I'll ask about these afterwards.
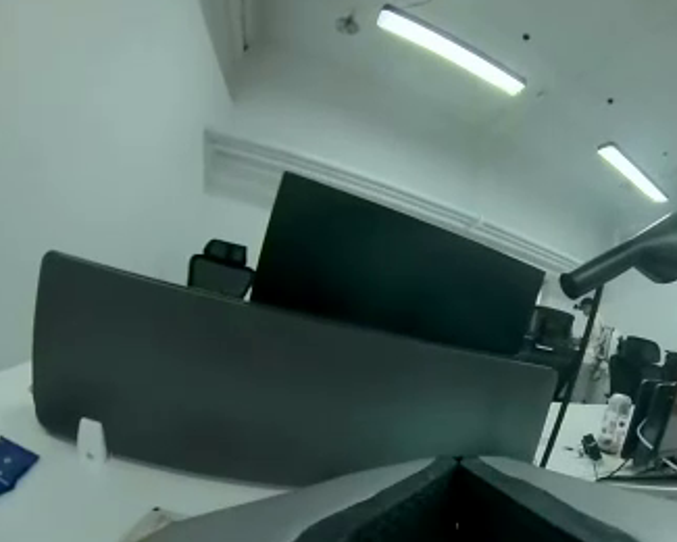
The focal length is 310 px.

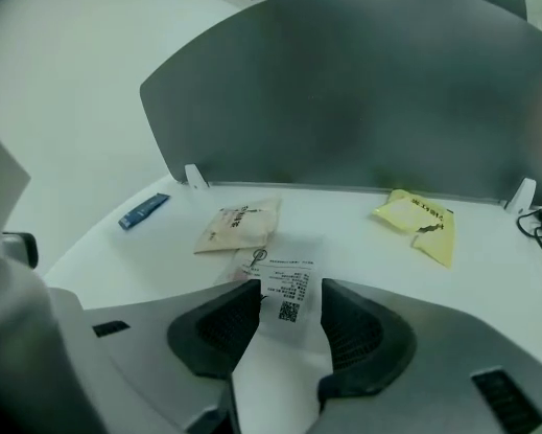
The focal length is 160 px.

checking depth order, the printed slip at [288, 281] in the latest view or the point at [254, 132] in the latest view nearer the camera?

The printed slip at [288, 281] in the latest view

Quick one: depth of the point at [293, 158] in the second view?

Around 0.20 m

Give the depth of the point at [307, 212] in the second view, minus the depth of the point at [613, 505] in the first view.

0.15 m

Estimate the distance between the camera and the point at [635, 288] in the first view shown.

Around 2.78 m

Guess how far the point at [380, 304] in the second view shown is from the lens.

Around 0.06 m

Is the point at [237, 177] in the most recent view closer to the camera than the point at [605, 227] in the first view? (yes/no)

Yes

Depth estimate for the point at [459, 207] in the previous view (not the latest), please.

Around 3.07 m

